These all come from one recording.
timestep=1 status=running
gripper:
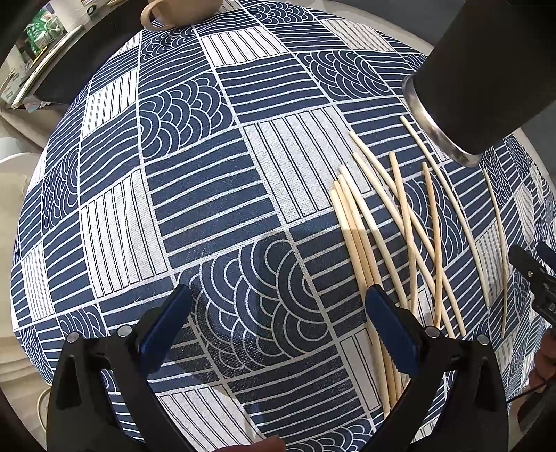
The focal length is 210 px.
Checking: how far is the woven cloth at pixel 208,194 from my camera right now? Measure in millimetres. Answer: 124
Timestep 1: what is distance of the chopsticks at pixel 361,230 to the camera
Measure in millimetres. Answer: 122
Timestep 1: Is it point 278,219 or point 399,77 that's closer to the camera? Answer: point 278,219
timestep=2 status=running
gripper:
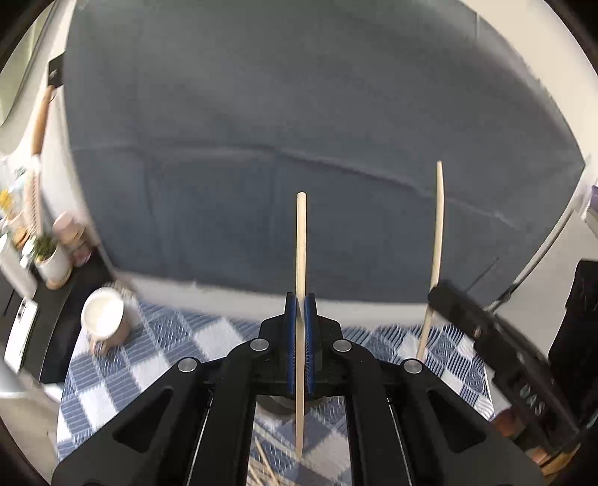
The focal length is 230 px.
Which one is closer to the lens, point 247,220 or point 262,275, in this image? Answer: point 247,220
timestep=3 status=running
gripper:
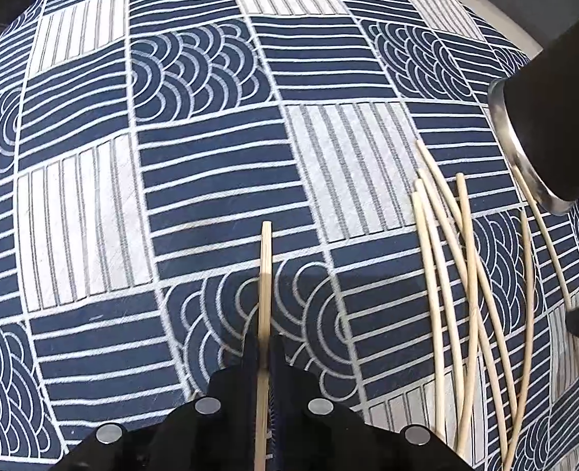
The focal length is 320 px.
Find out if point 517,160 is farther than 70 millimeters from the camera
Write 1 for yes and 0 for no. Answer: 1
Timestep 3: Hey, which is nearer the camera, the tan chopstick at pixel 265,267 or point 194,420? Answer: point 194,420
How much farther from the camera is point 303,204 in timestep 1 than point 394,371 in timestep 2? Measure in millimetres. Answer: 60
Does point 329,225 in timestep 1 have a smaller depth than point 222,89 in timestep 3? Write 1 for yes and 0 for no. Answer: 1
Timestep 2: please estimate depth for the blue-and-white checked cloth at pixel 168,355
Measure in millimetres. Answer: 335
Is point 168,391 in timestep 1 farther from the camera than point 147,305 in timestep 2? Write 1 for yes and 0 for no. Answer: 0
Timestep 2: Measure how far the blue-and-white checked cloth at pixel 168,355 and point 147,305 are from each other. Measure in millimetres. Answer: 119
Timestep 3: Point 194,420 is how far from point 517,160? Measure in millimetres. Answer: 236
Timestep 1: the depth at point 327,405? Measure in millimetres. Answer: 102
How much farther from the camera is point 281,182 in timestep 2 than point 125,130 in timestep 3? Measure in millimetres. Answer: 162
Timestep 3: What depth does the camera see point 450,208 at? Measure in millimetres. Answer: 157
